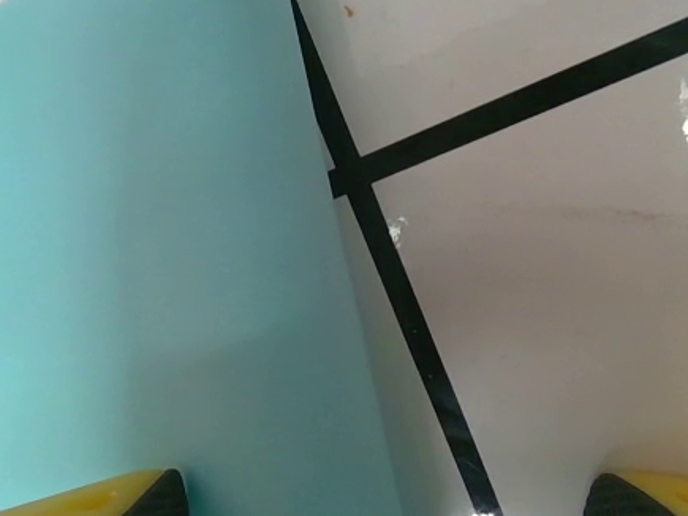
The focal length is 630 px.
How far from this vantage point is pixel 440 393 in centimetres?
9.2

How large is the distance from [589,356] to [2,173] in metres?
0.098

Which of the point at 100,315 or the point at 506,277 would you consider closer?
the point at 506,277

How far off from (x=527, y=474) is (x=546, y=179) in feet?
0.142

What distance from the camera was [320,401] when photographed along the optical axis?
0.097m

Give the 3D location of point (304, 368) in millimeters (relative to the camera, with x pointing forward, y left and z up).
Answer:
(97, 6, -17)

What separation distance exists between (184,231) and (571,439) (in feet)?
0.216

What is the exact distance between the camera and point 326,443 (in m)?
0.099

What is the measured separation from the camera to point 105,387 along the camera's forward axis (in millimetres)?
110

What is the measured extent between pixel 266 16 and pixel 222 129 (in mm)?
17

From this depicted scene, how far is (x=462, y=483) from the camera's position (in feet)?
0.307

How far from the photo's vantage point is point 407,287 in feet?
0.296

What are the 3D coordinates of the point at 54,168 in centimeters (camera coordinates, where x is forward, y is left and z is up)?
(10.4, 4.7, 1.4)

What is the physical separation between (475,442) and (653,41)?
6.0 centimetres

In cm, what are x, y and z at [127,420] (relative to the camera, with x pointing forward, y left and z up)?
(11.0, 3.7, -2.8)

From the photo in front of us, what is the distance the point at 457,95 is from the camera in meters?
0.083

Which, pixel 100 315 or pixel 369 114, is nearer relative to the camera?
pixel 369 114

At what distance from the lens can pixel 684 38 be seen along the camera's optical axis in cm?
7.3

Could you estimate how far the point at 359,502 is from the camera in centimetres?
9.9

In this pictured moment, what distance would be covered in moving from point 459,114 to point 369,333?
1.34 inches
